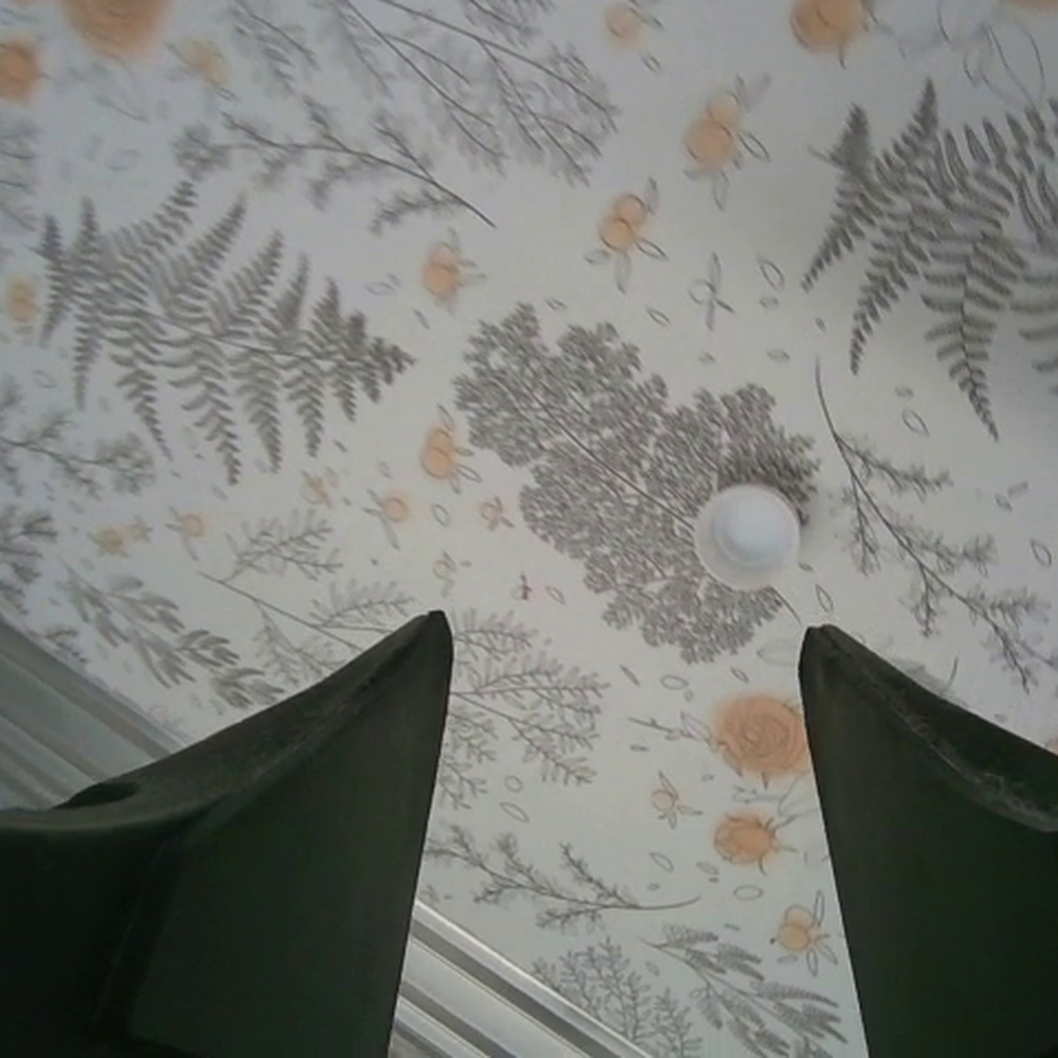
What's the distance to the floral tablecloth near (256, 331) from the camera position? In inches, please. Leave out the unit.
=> 11.9
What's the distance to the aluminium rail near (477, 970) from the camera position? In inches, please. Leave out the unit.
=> 13.2
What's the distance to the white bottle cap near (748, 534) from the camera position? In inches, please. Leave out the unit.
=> 10.5
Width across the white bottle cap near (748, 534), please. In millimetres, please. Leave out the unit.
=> 32
